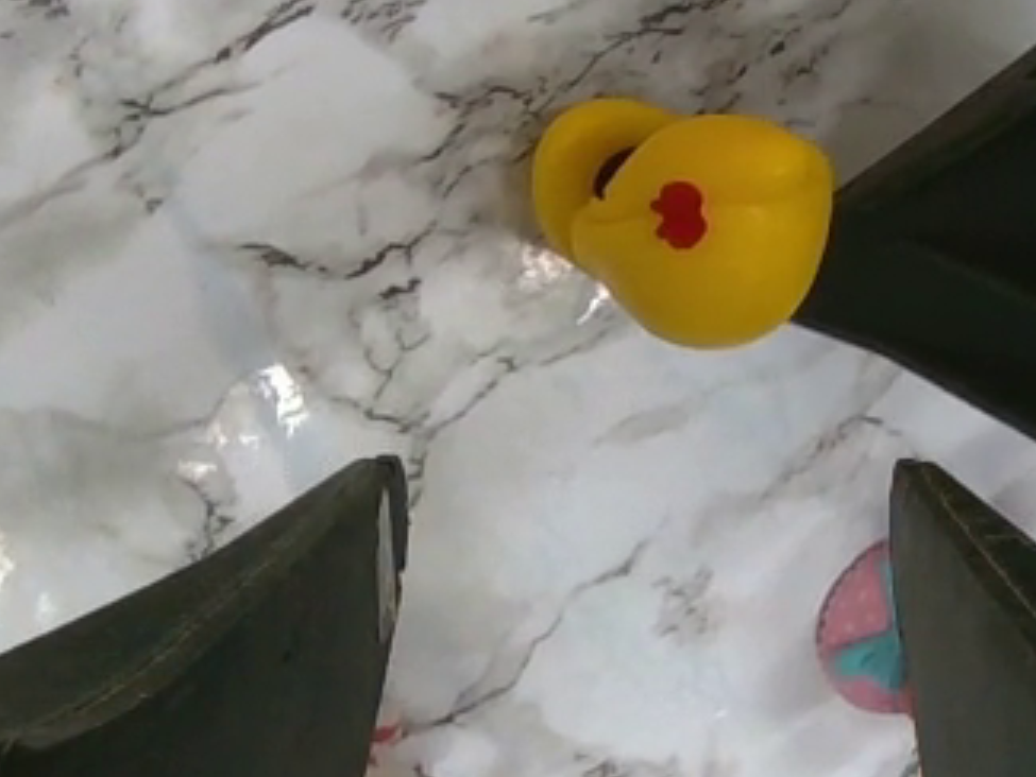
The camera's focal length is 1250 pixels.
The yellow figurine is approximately 0.033 m in width.
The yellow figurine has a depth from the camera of 0.174 m.
